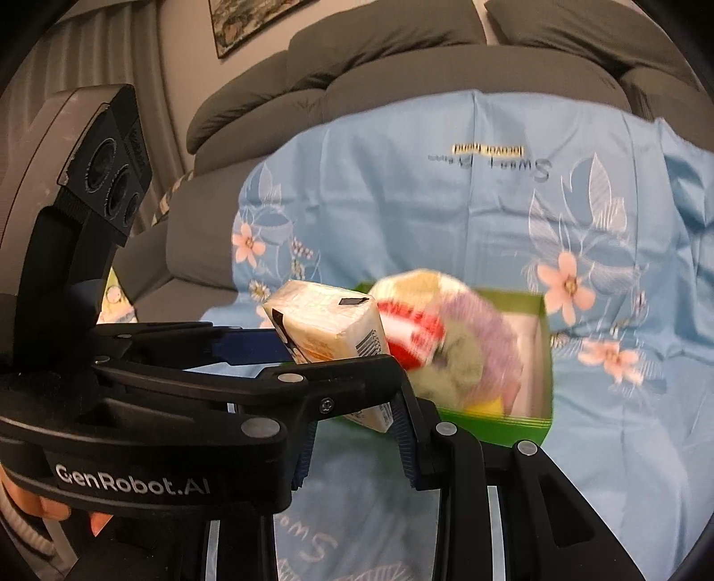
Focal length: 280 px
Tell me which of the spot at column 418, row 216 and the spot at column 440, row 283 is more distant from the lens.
The spot at column 418, row 216.
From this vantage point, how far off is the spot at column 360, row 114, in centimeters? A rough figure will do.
40cm.
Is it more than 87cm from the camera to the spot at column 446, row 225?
Nope.
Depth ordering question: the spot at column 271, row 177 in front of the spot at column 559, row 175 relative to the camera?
Nope.
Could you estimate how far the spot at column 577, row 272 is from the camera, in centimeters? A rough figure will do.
26cm.
